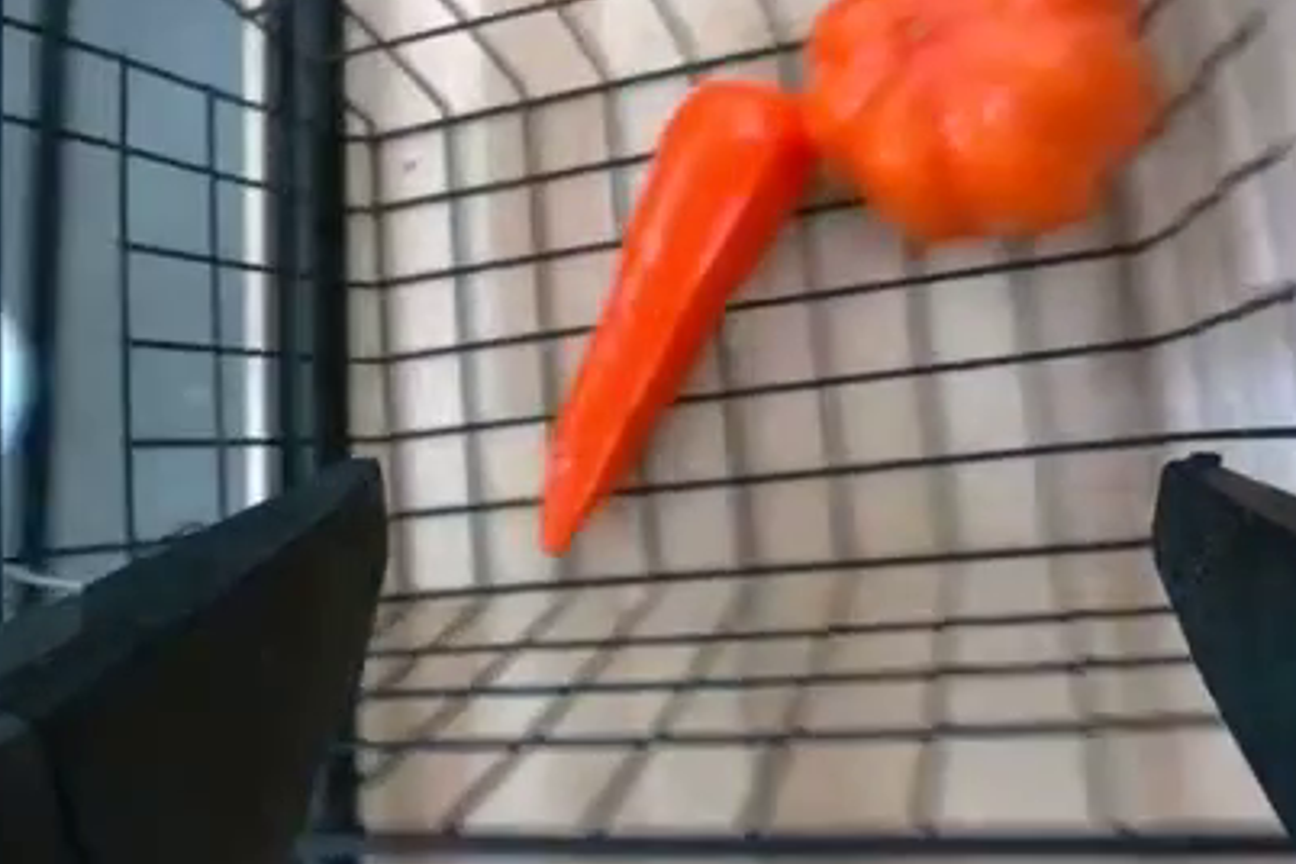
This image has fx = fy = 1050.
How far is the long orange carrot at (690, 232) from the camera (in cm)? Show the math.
True span ≈ 13.0 cm
Endpoints: (539, 485), (778, 87)
Apparent span = √((778 - 539)² + (485 - 87)²) = 464 px
Depth = focal length · true span / apparent span = 1050 · 13.0 / 464 = 29.4 cm
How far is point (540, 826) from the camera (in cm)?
31.1
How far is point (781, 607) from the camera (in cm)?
29.6
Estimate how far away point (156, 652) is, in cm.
6.8
